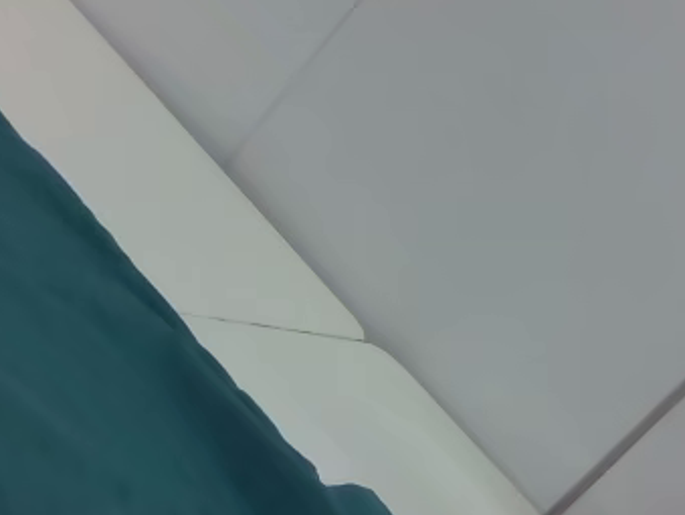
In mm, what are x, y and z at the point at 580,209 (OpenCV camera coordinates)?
(158, -32, 833)

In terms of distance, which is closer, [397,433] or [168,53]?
[397,433]

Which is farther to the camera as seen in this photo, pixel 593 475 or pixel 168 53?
pixel 168 53

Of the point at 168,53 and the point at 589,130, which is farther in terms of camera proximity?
the point at 168,53

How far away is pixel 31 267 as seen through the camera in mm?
566

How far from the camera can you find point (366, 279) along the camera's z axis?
91.0cm

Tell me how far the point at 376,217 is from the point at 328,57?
0.127 m

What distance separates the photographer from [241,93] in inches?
38.04

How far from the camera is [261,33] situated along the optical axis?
0.957m

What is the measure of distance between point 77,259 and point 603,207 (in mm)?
374

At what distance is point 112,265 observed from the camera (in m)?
0.632

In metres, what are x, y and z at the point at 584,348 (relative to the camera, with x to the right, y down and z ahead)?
(0.161, 0.061, 0.831)

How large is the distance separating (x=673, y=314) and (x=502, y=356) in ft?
0.392

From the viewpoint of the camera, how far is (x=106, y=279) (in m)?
0.614

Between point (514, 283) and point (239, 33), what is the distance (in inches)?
11.79

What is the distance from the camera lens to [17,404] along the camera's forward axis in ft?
1.511

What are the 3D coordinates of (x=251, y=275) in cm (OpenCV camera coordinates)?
(-6.0, 1.2, 80.6)

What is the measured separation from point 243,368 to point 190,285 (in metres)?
0.072

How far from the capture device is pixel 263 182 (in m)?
0.955

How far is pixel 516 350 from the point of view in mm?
854

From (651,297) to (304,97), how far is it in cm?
30.1
